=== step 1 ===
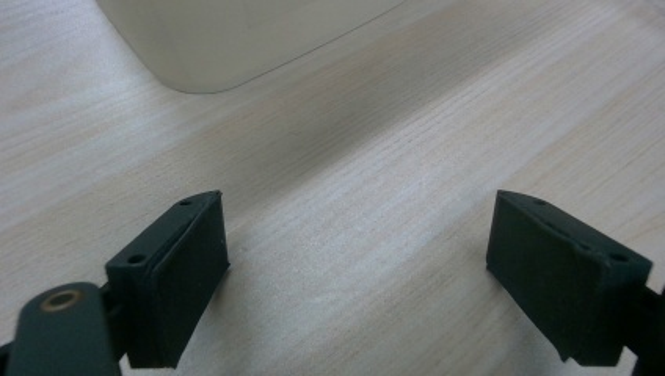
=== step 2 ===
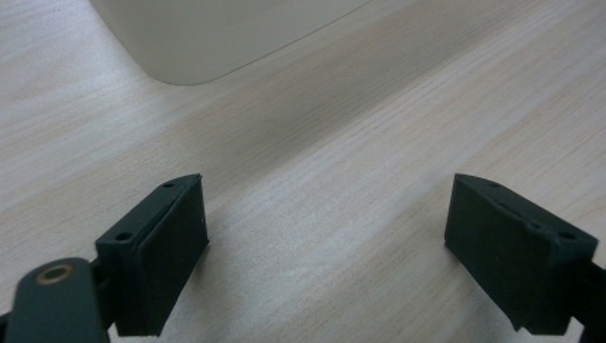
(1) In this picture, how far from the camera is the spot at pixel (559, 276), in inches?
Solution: 2.4 inches.
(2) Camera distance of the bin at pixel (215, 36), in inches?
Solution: Its depth is about 4.8 inches.
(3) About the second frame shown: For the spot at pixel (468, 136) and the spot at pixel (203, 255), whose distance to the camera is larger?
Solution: Farther: the spot at pixel (468, 136)
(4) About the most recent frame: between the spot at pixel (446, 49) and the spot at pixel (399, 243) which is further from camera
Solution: That would be the spot at pixel (446, 49).
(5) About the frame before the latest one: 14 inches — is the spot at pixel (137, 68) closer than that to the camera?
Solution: Yes
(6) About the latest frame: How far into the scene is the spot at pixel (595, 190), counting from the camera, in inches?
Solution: I'd say 4.5 inches.
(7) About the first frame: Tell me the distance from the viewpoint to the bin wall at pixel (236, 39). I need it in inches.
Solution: I'd estimate 4.8 inches.
